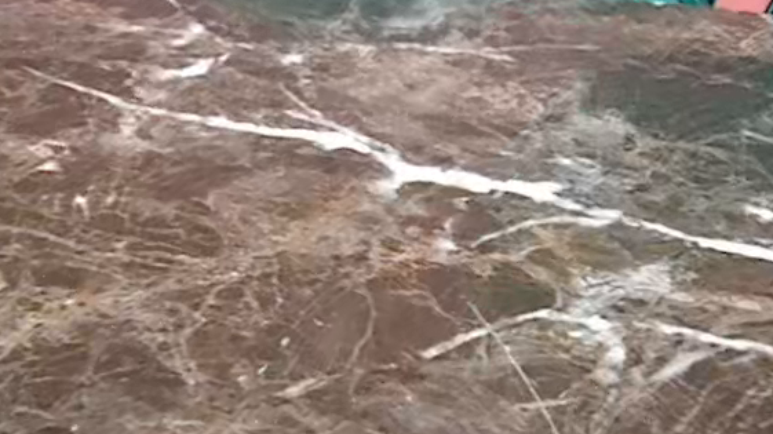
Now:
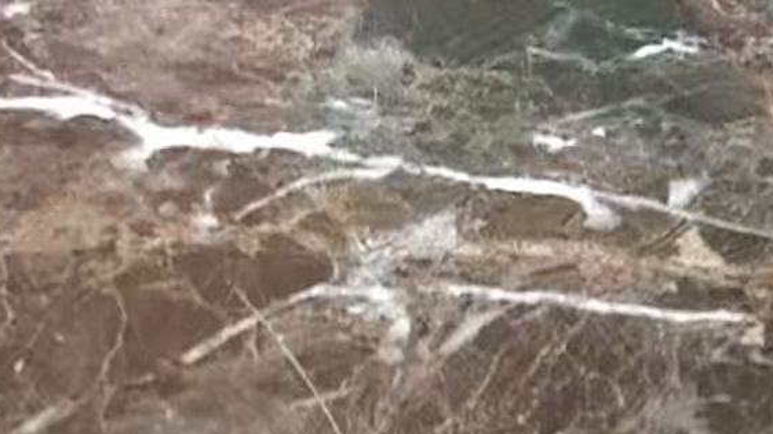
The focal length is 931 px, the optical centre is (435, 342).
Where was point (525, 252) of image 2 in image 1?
[735, 305]
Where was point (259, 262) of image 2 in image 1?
[491, 284]
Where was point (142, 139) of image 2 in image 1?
[393, 173]
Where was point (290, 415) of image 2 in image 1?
[514, 414]
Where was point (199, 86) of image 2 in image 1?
[443, 134]
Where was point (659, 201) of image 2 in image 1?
out of view
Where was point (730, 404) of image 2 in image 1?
out of view
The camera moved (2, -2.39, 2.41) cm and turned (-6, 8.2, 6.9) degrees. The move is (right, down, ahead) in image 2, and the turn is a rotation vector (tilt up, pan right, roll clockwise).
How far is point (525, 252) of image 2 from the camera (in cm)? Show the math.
Same point in image 1: (735, 305)
Lens distortion: small
Without the rotation = (735, 305) rotated by (6, -8.2, -6.9) degrees = (584, 182)
Shift in y = 182 − 252 = -70 px
Pixels from centre = 182 − 342 = -160 px
Depth = (focal length × move down − pixels from centre × move ahead) ÷ shift = (931 × (-2.39) − (-160) × 2.41) ÷ (-70) = (-2225.09 − (-385.6)) ÷ (-70) = -1839.49 ÷ (-70) = 26.3 cm
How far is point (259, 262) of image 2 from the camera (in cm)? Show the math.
Same point in image 1: (491, 284)
Lens distortion: small
Without the rotation = (491, 284) rotated by (6, -8.2, -6.9) degrees = (344, 187)
Shift in x = 344 − 259 = 85 px
Pixels from centre = 344 − 435 = -91 px
Depth = (focal length × move right − pixels from centre × move ahead) ÷ shift = (931 × 2 − (-91) × 2.41) ÷ 85 = (1862 − (-219.31)) ÷ 85 = 2081.31 ÷ 85 = 24.5 cm
